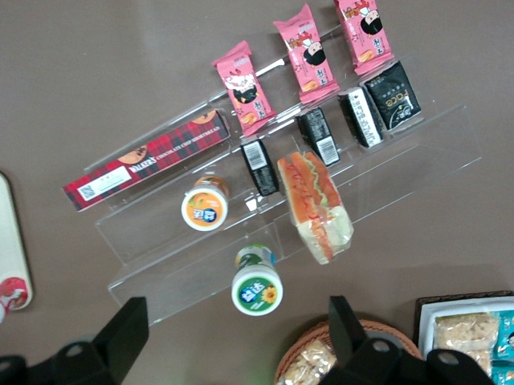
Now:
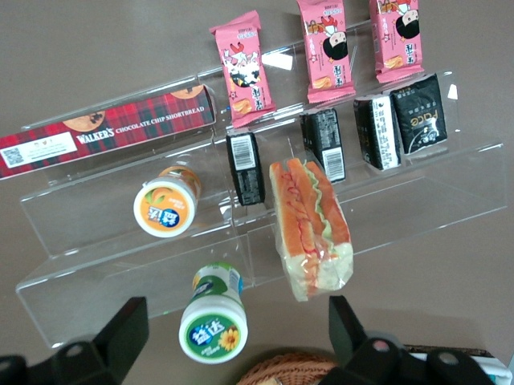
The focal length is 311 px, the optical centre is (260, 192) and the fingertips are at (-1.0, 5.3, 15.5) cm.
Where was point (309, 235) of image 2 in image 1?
[312, 206]
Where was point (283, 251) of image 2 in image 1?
[295, 221]
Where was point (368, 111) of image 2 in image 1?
[347, 103]
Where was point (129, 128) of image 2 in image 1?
[166, 154]
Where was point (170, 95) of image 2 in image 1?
[192, 123]
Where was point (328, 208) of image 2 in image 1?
[324, 184]
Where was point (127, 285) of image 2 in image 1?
[186, 273]
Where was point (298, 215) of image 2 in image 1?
[302, 194]
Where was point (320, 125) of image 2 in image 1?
[310, 122]
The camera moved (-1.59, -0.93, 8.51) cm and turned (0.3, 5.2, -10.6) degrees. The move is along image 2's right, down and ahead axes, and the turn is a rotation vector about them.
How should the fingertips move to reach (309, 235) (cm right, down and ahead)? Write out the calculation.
Same point in image 1: (312, 206)
Lens distortion: small
Without the rotation = (312, 206) rotated by (-0.3, -5.2, 10.6) degrees = (280, 214)
Parallax in x = 280 - 309 = -29 px
Pixels from centre = 280 - 260 = 20 px
Depth = (focal length * move right - pixels from centre * move ahead) / parallax = (311 * (-1.59) - 20 * 8.51) / (-29) = (-494.49 - 170.2) / (-29) = -664.69 / (-29) = 22.9 cm
Right of the camera = (x - centre x) * depth / focal length = (309 - 260) * 22.9 / 311 = 3.6 cm
Down from the camera = (y - centre y) * depth / focal length = (235 - 192) * 22.9 / 311 = 3.2 cm
From the fingertips = (right, down, depth) - fingertips = (3.6, 3.2, 22.9) - (-1.0, 5.3, 15.5) = (4.6, -2.1, 7.4) cm
Between the fingers? no
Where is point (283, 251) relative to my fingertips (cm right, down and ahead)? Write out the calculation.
Same point in image 1: (295, 221)
Lens distortion: small
Without the rotation = (295, 221) rotated by (-0.3, -5.2, 10.6) degrees = (261, 226)
Parallax in y = 226 - 251 = -25 px
Pixels from centre = 226 - 192 = 34 px
Depth = (focal length * move down - pixels from centre * move ahead) / parallax = (311 * (-0.93) - 34 * 8.51) / (-25) = (-289.23 - 289.34) / (-25) = -578.57 / (-25) = 23.1 cm
Right of the camera = (x - centre x) * depth / focal length = (283 - 260) * 23.1 / 311 = 1.7 cm
Down from the camera = (y - centre y) * depth / focal length = (251 - 192) * 23.1 / 311 = 4.4 cm
From the fingertips = (right, down, depth) - fingertips = (1.7, 4.4, 23.1) - (-1.0, 5.3, 15.5) = (2.7, -0.9, 7.6) cm
Between the fingers? no
